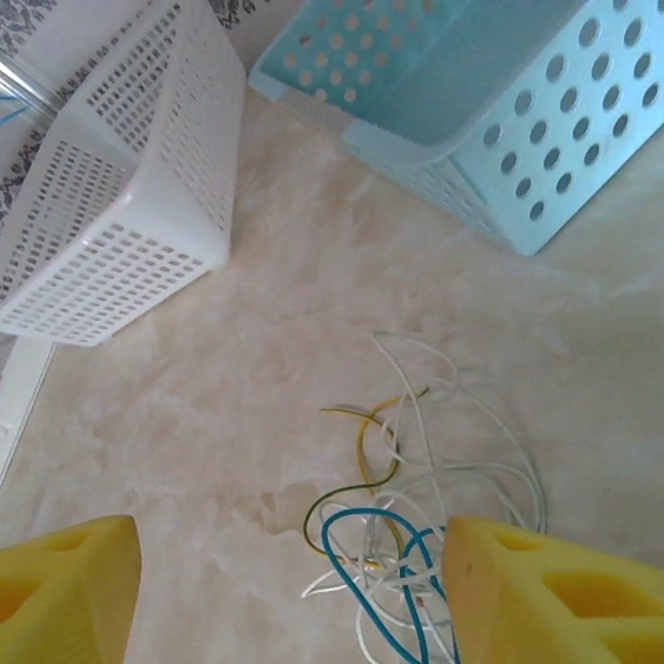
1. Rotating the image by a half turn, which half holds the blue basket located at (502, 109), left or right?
left
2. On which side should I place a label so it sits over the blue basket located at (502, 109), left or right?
right
